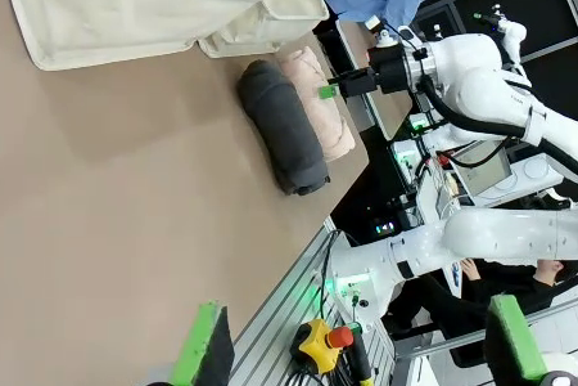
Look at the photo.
- From this vantage point, how far off is the dark grey towel at [269, 98], in cm? Leave out the unit.
= 65.7
- How wide do my fingers need to spread to hold the dark grey towel at [269, 98], in cm? Leave out the unit.
= 7.2
- How long is the dark grey towel at [269, 98] in reality, in cm? Leave out the unit.
= 20.9
